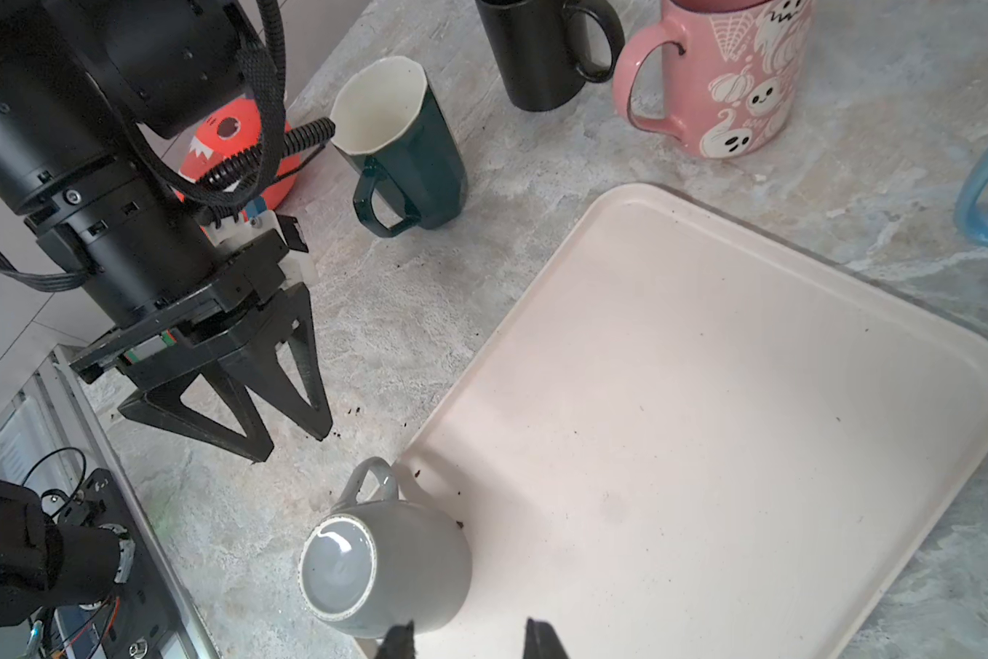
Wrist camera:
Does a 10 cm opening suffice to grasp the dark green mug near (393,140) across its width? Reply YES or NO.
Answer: YES.
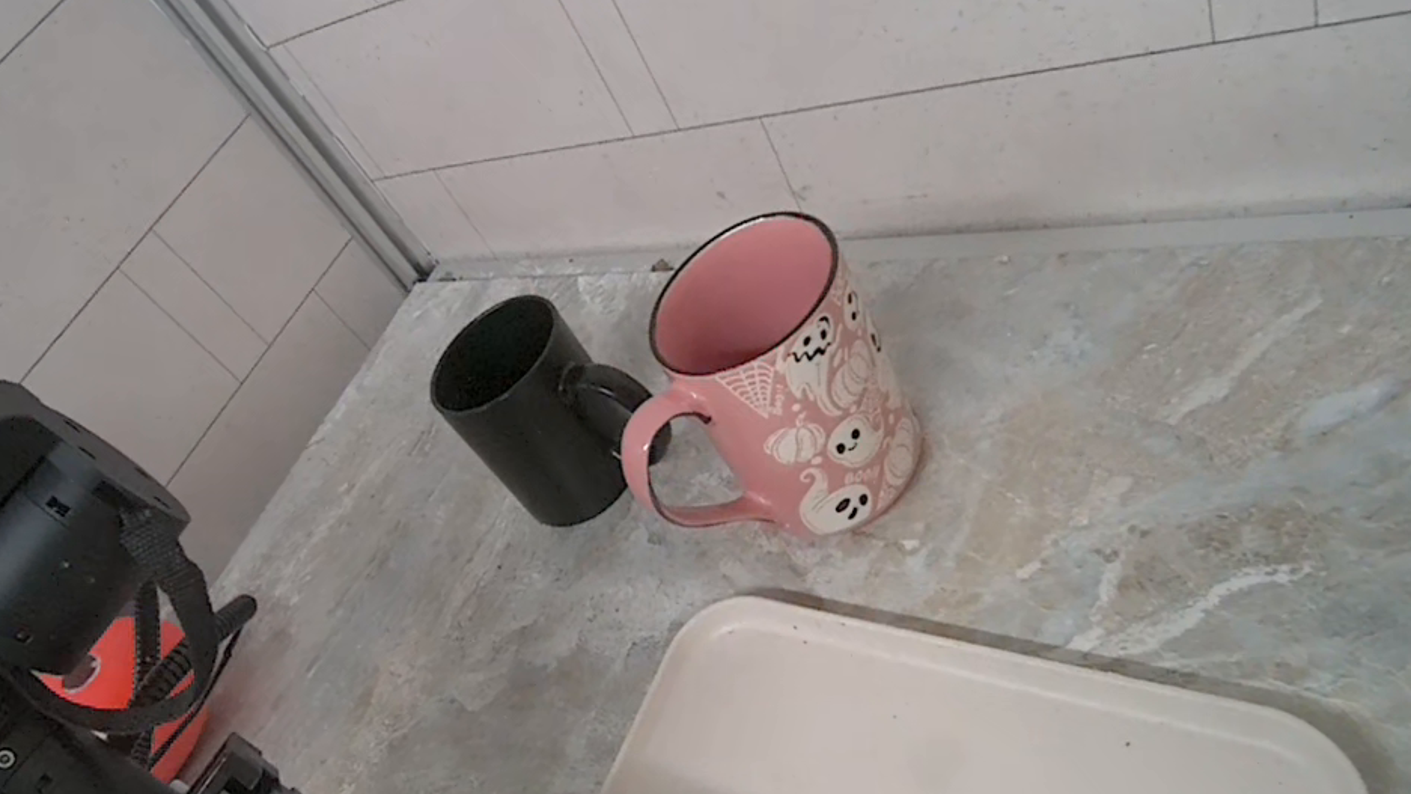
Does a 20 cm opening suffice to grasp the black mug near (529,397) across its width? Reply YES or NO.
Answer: YES.
